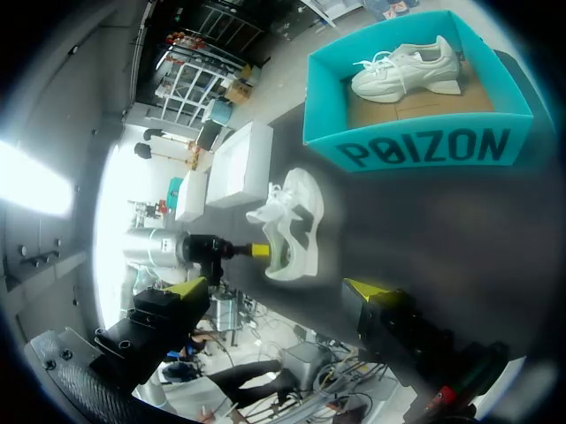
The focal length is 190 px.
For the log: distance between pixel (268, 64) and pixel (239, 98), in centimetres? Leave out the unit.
84
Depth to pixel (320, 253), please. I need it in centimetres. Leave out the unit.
44
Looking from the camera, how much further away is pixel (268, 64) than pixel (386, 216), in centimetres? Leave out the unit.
223
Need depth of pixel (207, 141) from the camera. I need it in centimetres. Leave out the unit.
169
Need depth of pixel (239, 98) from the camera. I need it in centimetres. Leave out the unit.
281
